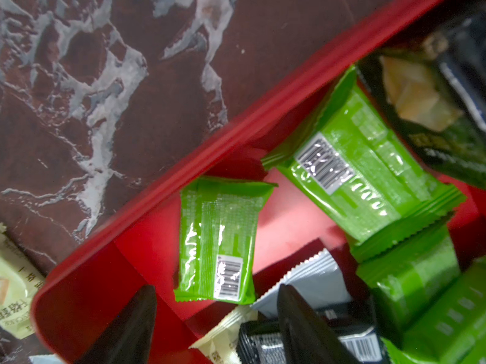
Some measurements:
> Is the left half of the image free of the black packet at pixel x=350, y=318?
yes
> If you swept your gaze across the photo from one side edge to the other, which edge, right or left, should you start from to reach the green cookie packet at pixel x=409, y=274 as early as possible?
right
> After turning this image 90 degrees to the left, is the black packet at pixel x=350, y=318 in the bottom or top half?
top
